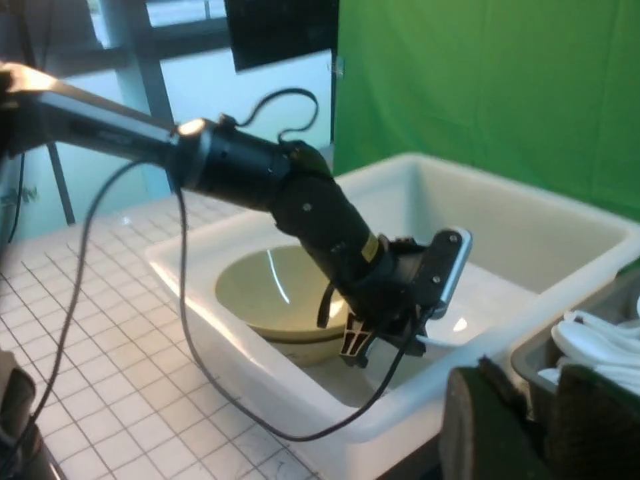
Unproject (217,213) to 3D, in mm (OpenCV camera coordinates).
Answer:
(-179, -47, 1051)

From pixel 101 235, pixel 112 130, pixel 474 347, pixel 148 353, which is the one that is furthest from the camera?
pixel 101 235

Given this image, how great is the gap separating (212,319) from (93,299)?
31.6cm

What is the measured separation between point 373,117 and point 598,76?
415 mm

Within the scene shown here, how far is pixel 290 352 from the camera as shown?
2.117 feet

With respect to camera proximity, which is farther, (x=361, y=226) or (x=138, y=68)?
(x=138, y=68)

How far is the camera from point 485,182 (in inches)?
34.24

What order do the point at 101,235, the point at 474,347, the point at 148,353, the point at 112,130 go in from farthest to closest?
the point at 101,235, the point at 148,353, the point at 474,347, the point at 112,130

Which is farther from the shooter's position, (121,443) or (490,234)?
(490,234)

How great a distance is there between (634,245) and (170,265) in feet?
1.73

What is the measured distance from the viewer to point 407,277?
1.742 feet

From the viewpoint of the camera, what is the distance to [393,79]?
100.5cm

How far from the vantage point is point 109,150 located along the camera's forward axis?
0.43 m

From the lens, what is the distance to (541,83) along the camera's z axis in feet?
2.62

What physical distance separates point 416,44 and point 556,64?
238 mm

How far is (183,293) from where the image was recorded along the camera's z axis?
639 millimetres

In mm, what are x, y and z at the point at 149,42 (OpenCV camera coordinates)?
(-326, -378, 1156)

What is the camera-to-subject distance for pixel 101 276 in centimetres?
88.8

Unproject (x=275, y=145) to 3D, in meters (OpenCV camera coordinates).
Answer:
(-0.036, -0.076, 0.481)

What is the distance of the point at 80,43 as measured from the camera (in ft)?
3.48

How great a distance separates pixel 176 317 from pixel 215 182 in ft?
1.27

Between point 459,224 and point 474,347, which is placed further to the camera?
point 459,224

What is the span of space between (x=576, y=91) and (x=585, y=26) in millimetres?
76
